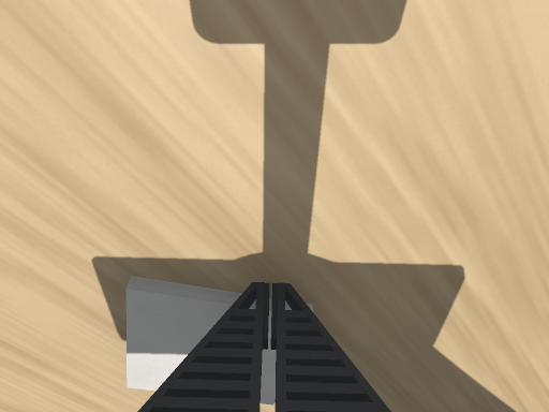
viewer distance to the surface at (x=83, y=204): 11.1 cm
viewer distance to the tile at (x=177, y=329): 13.7 cm
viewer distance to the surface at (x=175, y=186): 10.7 cm
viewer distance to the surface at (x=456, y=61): 8.6 cm
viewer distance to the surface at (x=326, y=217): 11.3 cm
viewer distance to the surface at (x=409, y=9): 8.0 cm
